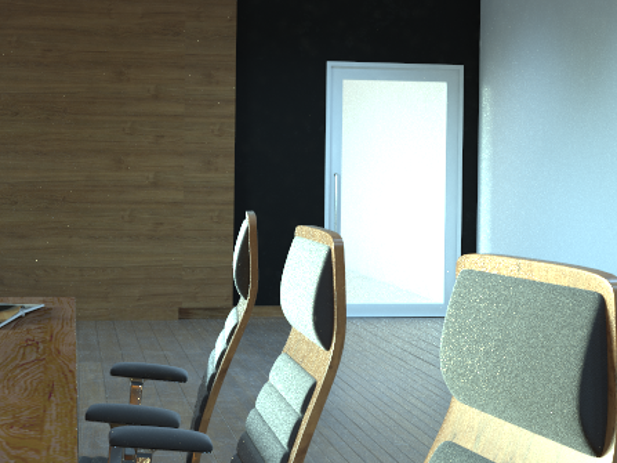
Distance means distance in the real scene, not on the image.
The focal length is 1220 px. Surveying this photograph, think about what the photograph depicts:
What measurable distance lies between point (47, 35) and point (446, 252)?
12.5 ft

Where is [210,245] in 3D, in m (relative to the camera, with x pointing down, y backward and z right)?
(0.11, -10.08, -0.81)

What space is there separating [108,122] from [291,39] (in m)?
1.69

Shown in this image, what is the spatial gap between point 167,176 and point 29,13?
5.63 ft

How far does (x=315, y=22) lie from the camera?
10248mm

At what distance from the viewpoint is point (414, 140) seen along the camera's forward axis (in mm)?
10494

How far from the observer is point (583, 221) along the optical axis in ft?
27.7

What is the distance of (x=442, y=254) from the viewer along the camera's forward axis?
10592mm

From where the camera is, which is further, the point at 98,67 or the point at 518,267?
the point at 98,67

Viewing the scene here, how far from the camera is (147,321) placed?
9.92 m

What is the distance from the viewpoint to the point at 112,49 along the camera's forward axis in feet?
32.3

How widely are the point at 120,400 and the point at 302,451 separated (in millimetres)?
4558

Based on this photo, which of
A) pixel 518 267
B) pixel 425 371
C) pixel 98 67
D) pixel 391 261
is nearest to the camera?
pixel 518 267

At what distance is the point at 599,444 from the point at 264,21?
356 inches

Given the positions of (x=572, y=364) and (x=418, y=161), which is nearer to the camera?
(x=572, y=364)

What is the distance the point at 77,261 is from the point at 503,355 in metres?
8.60

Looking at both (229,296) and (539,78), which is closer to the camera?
(539,78)

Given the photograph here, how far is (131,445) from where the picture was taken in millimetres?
2541

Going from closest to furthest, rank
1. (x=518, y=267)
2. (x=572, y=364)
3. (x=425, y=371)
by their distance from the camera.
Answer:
1. (x=572, y=364)
2. (x=518, y=267)
3. (x=425, y=371)

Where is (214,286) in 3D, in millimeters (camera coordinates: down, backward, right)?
(454, -10101, -777)

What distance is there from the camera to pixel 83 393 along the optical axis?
264 inches

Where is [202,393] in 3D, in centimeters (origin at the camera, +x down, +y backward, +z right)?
(40, -304, -26)

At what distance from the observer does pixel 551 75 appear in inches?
354
